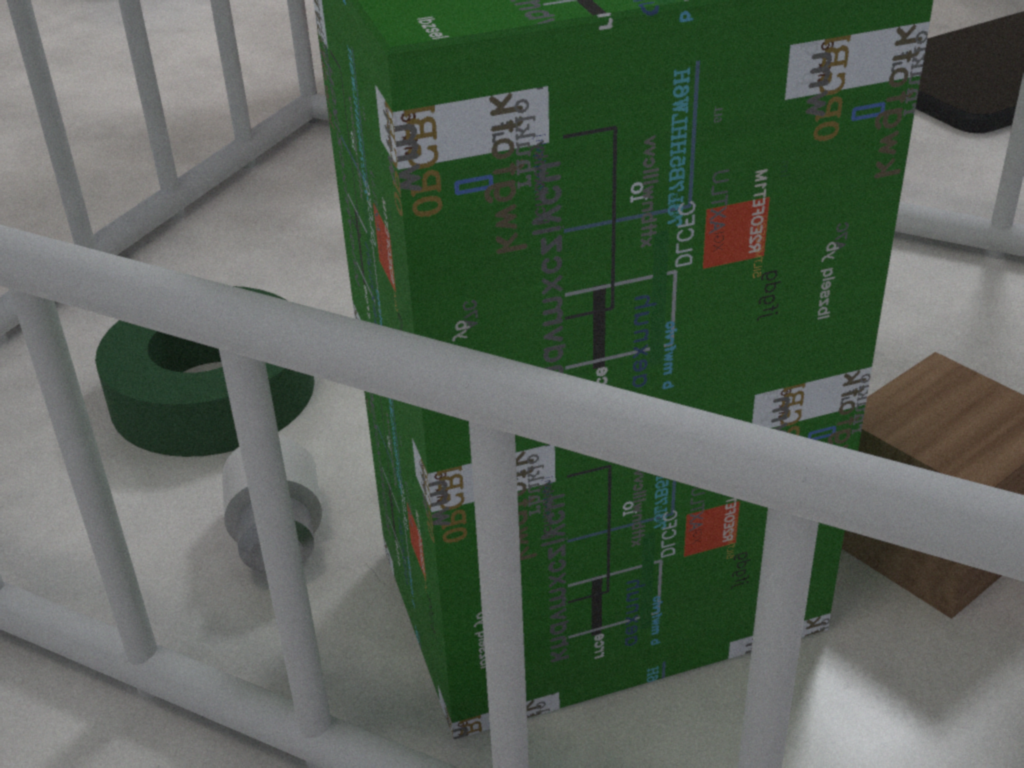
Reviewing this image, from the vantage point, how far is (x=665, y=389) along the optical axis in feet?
0.782

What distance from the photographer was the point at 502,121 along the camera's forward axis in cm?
19.5

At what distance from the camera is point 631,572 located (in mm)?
265

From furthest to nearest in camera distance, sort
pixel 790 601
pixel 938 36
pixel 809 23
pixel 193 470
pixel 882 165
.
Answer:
1. pixel 938 36
2. pixel 193 470
3. pixel 882 165
4. pixel 809 23
5. pixel 790 601

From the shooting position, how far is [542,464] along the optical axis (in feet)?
0.784

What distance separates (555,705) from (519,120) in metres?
0.142

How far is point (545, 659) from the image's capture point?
271 millimetres

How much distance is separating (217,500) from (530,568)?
0.124 metres

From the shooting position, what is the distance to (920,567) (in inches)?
11.89

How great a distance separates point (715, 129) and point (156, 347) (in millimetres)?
224

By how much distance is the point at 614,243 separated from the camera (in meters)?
0.215

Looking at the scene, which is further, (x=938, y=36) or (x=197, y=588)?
(x=938, y=36)

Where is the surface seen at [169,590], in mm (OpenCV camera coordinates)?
(-87, 52, 318)

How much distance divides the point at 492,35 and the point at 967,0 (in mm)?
520

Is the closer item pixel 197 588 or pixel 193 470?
pixel 197 588

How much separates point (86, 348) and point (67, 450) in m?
0.170

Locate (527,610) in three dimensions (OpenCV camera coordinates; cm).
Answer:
(0.3, 4.7, 26.1)

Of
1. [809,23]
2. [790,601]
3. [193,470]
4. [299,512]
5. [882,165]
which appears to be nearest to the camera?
[790,601]

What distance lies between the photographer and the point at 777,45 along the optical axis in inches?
8.02

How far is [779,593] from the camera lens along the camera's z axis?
0.180 meters

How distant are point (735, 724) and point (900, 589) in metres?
0.061

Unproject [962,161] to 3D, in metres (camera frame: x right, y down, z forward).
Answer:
(0.176, -0.087, 0.491)
